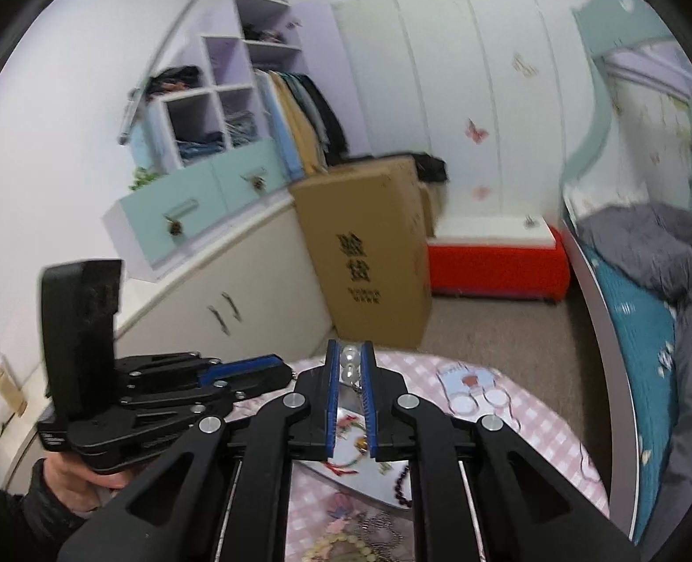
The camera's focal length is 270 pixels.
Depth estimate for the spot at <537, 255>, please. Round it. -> about 1.06 m
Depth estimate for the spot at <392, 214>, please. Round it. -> about 0.93 m
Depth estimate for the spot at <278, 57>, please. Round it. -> about 1.17 m
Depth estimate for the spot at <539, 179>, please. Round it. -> about 1.15 m
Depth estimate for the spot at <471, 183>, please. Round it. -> about 1.36 m
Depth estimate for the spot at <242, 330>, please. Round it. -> about 0.91 m
